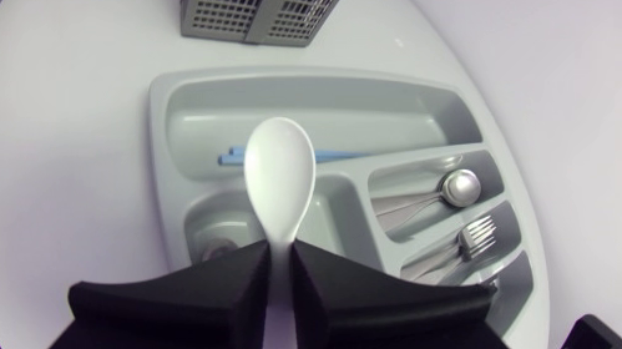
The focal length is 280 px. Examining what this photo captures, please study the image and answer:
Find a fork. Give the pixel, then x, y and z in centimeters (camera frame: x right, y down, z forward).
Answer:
[473,234], at (18.8, 6.9, 28.4)

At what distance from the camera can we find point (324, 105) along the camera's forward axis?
250 millimetres

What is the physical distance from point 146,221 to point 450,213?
0.960ft

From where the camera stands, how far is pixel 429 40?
1.792ft

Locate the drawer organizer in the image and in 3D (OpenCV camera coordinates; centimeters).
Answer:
(161,137), at (-8.6, -2.1, 14.7)

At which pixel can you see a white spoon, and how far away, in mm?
(279,178), 102 mm

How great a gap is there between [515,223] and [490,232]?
0.035 metres

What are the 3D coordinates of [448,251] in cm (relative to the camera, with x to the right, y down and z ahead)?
(14.3, 7.9, 26.3)

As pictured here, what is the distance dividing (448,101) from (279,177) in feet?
1.024

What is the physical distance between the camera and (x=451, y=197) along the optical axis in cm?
29.0

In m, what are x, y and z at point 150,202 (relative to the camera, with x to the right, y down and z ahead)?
(-0.101, 0.018, 0.159)

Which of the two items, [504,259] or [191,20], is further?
[504,259]

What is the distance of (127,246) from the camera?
0.141 m

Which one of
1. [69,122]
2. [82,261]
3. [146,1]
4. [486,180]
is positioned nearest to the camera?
[82,261]

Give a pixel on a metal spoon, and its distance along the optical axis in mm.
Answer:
(460, 186), 296 mm

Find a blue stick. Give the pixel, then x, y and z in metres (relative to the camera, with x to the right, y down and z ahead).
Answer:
(231, 157), at (-0.055, -0.012, 0.192)

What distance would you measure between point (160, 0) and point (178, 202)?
0.808 feet

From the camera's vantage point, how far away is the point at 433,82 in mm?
297

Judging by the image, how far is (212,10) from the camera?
208 mm

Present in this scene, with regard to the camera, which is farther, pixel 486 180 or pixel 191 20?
pixel 486 180

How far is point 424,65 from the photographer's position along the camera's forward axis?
17.82 inches

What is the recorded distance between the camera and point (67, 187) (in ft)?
0.434
